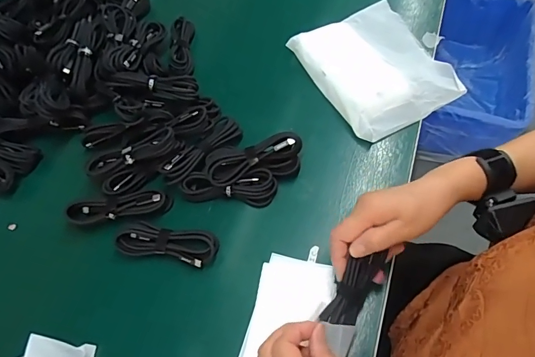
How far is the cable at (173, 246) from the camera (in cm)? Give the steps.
Edges: (116, 236), (217, 254)
True size ≈ 11.2 cm
Size in the image = √((217 - 116)² + (254 - 236)²) = 103 px
Focal length ≈ 380 px
Distance from the camera = focal length · true size / size in the image = 380 · 11.2 / 103 = 41.3 cm
